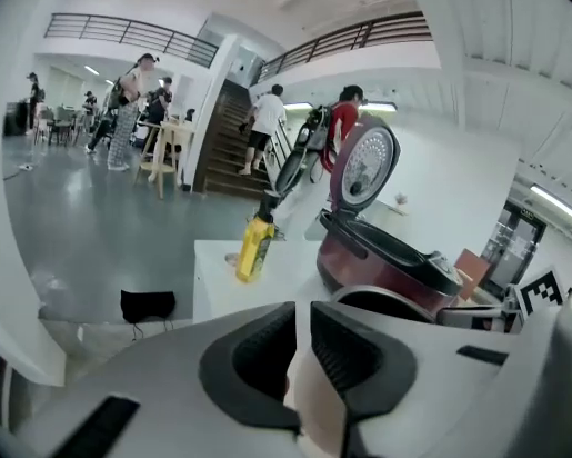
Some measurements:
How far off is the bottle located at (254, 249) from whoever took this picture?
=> approximately 339 millimetres
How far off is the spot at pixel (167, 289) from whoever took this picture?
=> approximately 833 millimetres
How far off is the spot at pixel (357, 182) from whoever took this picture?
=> approximately 453 millimetres
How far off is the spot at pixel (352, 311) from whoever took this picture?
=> approximately 88 millimetres
